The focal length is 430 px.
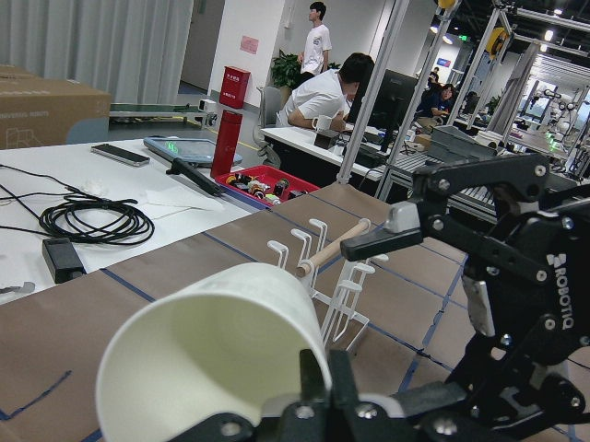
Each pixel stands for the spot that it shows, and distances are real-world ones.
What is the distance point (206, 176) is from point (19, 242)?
0.622 metres

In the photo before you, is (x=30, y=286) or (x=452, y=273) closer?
(x=30, y=286)

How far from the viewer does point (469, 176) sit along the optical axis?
0.206 meters

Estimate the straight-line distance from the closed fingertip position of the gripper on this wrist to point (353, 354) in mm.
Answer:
526

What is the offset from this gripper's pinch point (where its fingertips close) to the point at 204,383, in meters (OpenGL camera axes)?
(-0.055, -0.017, -0.036)

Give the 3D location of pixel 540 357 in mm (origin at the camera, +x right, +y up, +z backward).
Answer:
(126, -70, -220)

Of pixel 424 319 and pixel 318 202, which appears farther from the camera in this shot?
pixel 318 202

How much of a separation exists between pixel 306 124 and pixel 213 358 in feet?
8.055

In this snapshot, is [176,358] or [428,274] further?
[428,274]

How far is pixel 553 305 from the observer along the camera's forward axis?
0.712 feet

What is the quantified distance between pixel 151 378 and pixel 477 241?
0.526 feet

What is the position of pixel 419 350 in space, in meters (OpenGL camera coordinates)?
(0.205, -0.214, -0.716)

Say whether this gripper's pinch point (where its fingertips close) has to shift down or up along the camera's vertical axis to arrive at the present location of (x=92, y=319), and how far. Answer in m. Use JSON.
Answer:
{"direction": "down", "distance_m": 0.072}

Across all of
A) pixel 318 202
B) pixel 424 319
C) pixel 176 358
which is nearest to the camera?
pixel 176 358

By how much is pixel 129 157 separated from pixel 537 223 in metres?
1.300

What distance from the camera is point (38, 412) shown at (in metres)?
0.432

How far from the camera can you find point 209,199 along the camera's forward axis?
3.996 feet

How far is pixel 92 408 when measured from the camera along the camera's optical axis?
0.454m

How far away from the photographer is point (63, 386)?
1.533 feet

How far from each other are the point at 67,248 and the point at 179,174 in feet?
1.910

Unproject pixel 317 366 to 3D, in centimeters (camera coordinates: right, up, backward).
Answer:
(0.7, -4.8, -14.2)

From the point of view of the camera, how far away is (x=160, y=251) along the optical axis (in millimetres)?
766

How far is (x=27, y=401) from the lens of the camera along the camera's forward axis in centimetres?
43.9

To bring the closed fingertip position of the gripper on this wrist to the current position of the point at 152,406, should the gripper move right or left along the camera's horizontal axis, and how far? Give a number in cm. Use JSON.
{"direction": "left", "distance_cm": 7.0}

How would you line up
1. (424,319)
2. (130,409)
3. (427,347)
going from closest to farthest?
(130,409), (427,347), (424,319)

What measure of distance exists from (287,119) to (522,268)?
251.5cm

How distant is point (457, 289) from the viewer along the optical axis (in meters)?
0.966
